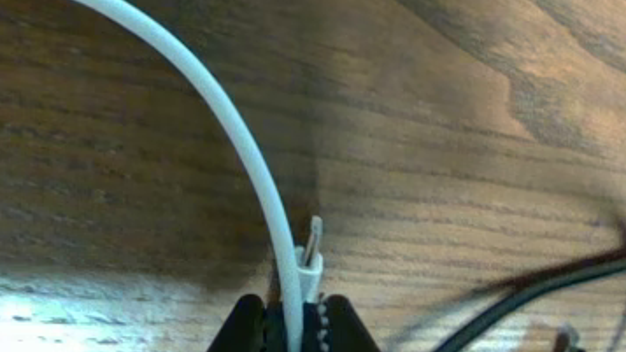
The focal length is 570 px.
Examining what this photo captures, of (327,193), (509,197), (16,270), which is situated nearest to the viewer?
(16,270)

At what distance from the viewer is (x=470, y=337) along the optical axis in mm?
143

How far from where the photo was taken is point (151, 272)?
9.6 cm

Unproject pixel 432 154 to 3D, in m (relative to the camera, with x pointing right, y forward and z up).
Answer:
(0.024, 0.114, 0.004)

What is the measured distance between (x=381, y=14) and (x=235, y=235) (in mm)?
46

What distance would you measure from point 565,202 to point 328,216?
67 mm

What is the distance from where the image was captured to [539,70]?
11.9 cm

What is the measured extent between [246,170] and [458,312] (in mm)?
71

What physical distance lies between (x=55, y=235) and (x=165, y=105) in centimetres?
2.6

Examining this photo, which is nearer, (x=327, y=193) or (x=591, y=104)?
(x=327, y=193)

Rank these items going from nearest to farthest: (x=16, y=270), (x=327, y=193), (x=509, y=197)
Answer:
(x=16, y=270) < (x=327, y=193) < (x=509, y=197)

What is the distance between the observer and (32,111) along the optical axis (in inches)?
3.03

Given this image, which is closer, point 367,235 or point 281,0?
point 281,0

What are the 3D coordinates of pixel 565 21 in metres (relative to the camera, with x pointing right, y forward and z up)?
(0.052, 0.117, 0.032)

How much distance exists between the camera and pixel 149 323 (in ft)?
0.328

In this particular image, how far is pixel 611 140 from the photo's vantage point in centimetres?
13.9

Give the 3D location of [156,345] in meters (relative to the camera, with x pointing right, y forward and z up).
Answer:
(-0.028, 0.103, -0.030)

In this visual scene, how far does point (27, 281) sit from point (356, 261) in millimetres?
60

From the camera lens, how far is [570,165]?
0.447 ft

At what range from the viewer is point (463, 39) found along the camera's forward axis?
0.106 m

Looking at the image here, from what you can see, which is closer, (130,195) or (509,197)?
(130,195)

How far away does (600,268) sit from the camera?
159 millimetres

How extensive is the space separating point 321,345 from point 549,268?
0.285 feet
